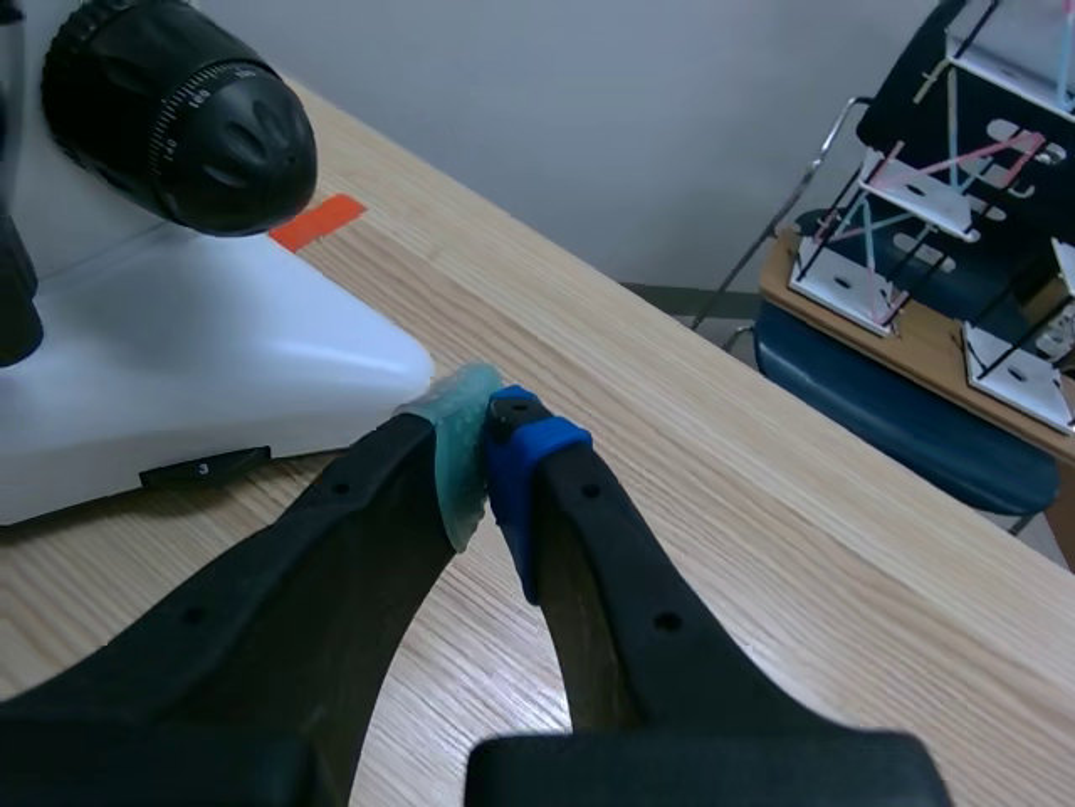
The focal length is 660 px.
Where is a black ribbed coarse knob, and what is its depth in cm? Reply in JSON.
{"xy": [126, 93], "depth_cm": 16.0}
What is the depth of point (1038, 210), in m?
1.045
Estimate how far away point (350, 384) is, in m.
0.250
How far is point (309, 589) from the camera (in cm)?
7.5
